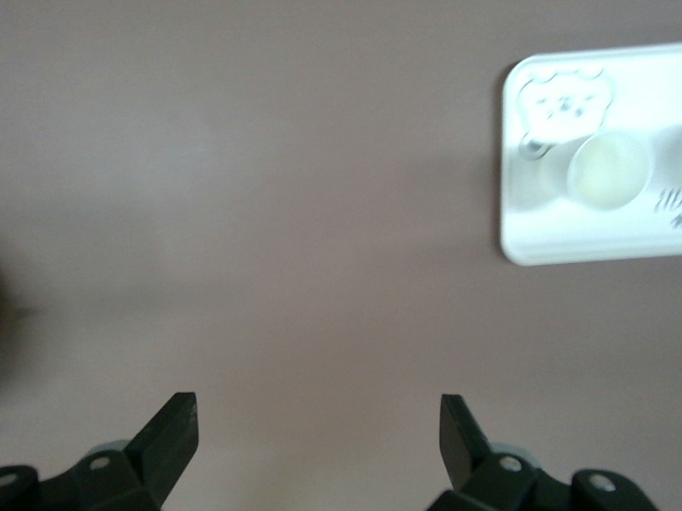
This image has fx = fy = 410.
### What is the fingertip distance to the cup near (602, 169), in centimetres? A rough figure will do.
The fingertips are 42 centimetres from the cup near (602, 169).

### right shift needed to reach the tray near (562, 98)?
yes

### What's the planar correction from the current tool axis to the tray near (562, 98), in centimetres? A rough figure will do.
In the gripper's own frame, pointing the fingers straight at the tray near (562, 98) calls for a shift of 24 centimetres to the right and 21 centimetres up.

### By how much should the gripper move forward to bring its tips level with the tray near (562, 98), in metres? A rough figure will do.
Approx. 0.29 metres.

